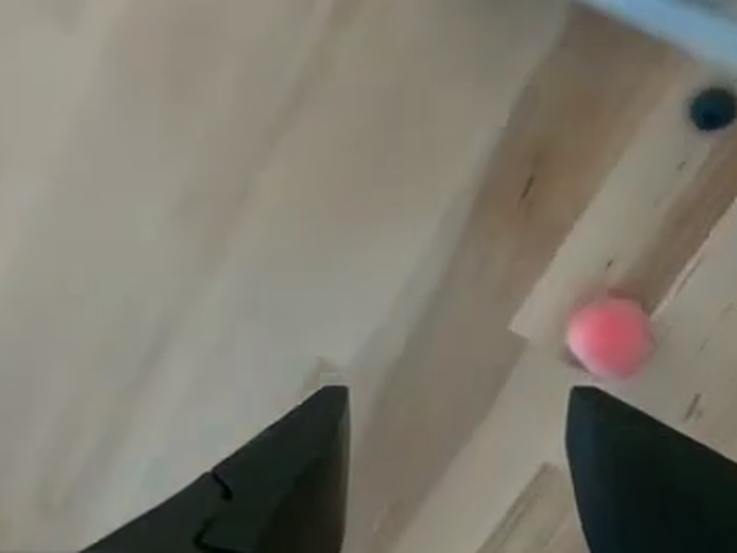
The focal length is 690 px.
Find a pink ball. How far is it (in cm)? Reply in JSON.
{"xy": [610, 331], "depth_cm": 25.6}
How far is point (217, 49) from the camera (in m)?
0.24
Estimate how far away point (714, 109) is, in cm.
23.9
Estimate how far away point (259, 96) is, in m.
0.24
